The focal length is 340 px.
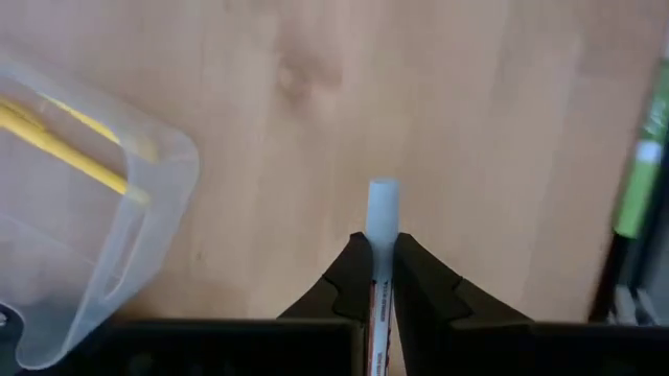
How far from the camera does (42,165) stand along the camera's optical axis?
9.64 inches

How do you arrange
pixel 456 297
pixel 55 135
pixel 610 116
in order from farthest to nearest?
pixel 55 135 → pixel 610 116 → pixel 456 297

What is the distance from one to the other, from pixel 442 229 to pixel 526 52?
0.121 metres

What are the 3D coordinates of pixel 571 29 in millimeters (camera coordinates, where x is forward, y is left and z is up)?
(202, -141, 98)

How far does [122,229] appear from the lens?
0.246 metres

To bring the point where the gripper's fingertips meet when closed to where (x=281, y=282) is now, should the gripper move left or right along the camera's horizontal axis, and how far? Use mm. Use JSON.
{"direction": "left", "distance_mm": 50}

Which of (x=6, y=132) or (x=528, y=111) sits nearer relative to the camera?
(x=528, y=111)

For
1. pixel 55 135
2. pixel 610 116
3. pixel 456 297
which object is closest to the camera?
pixel 456 297

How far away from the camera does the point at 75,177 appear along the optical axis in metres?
0.244

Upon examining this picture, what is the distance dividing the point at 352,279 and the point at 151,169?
210mm

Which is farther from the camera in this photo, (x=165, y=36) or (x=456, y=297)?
(x=165, y=36)

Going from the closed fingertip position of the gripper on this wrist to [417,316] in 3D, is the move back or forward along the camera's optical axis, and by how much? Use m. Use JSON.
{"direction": "back", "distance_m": 0.040}

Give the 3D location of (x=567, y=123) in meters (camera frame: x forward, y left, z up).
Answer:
(0.209, -0.144, 0.042)

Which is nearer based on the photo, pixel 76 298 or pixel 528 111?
pixel 528 111

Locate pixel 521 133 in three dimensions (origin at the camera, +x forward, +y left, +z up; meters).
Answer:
(0.213, -0.116, 0.037)

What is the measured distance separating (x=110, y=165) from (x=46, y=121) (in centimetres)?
5.6

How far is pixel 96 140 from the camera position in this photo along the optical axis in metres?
0.237

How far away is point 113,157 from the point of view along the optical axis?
0.238 m

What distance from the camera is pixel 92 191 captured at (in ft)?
0.801

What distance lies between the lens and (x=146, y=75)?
229 millimetres

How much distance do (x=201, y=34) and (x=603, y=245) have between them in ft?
0.976

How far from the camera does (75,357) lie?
244mm

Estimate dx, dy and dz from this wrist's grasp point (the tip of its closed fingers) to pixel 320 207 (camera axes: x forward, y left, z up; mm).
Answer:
(122, 22, 8)

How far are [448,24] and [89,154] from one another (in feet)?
0.851

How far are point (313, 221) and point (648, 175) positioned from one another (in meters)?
0.211

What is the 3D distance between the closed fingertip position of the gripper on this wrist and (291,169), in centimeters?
13.1

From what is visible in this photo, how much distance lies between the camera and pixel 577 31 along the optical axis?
0.662 feet
